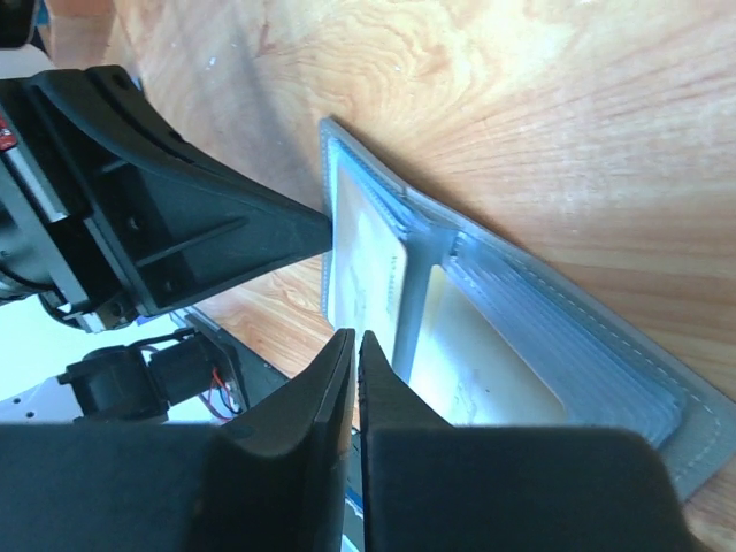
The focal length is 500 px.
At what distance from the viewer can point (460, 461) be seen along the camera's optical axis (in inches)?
1.24

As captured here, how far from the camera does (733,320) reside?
9.1 cm

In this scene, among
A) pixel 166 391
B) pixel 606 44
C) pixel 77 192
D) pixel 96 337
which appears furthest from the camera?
pixel 96 337

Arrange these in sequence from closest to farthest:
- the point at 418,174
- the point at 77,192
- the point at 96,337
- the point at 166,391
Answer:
1. the point at 418,174
2. the point at 77,192
3. the point at 166,391
4. the point at 96,337

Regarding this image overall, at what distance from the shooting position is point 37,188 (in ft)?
0.599

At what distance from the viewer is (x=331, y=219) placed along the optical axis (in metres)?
0.205

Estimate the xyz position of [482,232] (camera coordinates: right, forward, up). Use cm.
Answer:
(3.2, 13.7, 1.2)

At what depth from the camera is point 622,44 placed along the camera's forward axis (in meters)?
0.091

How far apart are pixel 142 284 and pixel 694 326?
18.9 centimetres

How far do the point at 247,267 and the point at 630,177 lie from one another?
15.5 cm

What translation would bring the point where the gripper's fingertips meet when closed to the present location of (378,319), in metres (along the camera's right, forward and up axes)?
(0.008, 0.026, 0.003)

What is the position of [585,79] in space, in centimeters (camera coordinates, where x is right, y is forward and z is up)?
(4.4, 9.9, 4.0)

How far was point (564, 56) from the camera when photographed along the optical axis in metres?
0.101

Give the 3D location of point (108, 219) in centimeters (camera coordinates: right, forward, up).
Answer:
(-10.1, 19.3, 2.2)

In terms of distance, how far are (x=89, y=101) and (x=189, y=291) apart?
0.082m

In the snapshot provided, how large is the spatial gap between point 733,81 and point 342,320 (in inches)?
6.26

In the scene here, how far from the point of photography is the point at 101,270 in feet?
0.669

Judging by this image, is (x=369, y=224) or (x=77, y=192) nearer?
(x=369, y=224)

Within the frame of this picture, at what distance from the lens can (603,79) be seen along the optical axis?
0.096 metres

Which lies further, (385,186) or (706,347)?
(385,186)

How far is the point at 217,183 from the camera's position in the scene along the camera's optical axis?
195 mm

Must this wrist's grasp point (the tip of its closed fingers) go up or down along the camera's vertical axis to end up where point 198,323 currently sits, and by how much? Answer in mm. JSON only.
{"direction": "down", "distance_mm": 37}

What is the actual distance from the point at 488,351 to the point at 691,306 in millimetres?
63

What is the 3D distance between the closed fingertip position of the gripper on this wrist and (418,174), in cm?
5.5

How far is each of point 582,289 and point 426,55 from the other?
7.5 centimetres

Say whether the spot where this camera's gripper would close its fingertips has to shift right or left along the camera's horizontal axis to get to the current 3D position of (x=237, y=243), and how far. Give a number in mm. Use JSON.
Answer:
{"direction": "left", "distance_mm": 51}

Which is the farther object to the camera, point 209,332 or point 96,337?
point 96,337
